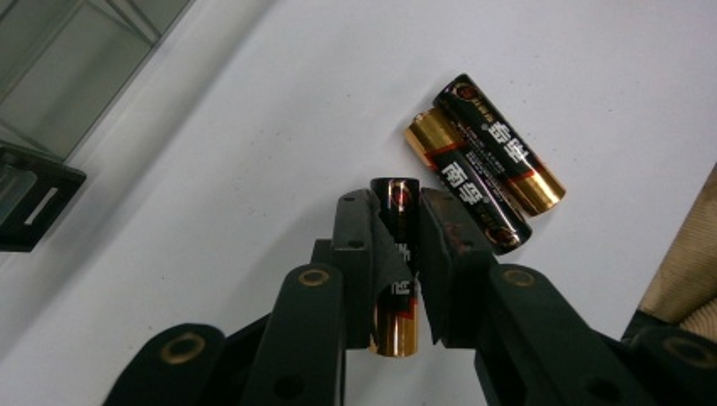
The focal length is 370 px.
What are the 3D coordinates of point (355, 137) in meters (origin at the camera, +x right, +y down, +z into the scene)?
(-0.001, -0.022, 0.121)

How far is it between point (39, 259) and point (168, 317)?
42 mm

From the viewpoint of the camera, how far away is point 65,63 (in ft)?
0.30

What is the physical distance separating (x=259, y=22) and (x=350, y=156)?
5.5cm

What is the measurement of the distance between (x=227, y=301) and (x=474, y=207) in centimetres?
8.1

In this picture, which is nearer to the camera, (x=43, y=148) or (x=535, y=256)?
(x=43, y=148)

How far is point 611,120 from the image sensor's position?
5.05 inches

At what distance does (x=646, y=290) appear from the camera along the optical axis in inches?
4.87

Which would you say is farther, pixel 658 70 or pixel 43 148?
pixel 658 70

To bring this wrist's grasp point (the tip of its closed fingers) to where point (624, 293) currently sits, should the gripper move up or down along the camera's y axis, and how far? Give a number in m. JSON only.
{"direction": "down", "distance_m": 0.023}

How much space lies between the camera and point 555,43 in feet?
0.42

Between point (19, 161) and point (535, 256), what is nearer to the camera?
point (19, 161)

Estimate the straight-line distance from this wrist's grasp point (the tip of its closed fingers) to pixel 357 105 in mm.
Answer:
42

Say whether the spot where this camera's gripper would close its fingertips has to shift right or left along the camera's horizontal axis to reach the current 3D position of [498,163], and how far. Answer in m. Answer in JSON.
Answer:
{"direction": "right", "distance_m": 0.033}

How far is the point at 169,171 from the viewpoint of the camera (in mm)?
116

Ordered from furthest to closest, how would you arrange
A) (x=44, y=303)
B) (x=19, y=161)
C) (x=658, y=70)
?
(x=658, y=70)
(x=44, y=303)
(x=19, y=161)

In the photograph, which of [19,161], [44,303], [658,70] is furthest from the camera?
[658,70]

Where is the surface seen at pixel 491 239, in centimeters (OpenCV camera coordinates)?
(4.0, 1.1, 11.0)

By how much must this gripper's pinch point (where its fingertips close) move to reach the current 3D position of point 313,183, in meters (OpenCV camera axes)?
(-0.024, -0.014, 0.005)

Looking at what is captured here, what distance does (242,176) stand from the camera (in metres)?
0.12

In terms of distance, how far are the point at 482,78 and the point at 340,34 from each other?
5.1 cm

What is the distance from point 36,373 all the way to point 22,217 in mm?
49

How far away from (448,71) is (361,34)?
0.03 meters

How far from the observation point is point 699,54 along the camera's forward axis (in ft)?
0.44

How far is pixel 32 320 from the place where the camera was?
109 millimetres

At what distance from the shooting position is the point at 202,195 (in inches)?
4.57

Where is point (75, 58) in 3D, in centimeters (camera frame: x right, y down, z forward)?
(-7.2, -3.7, 9.2)
